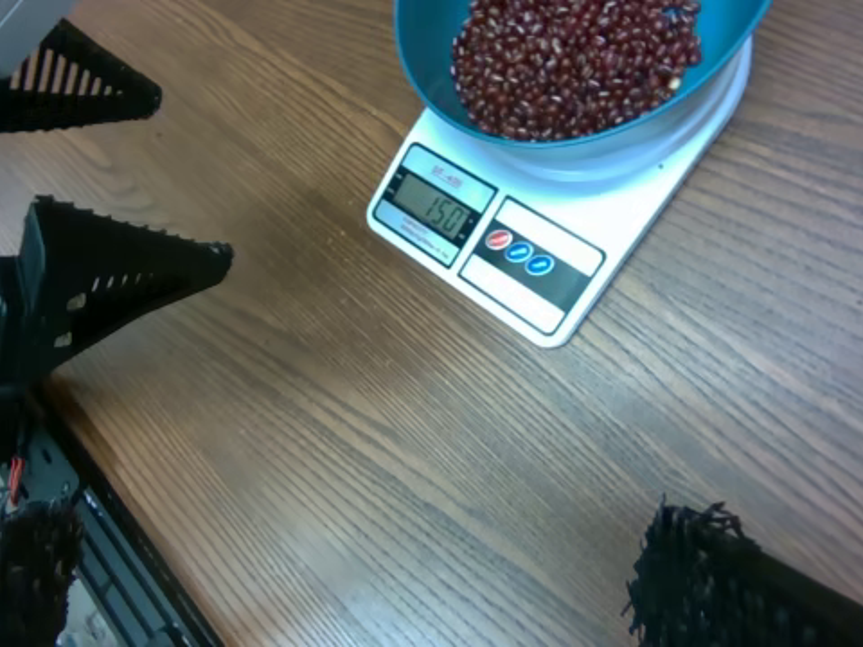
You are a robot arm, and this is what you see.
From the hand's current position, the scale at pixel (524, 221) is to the right.
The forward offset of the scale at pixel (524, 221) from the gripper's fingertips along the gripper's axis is 10.1 in.
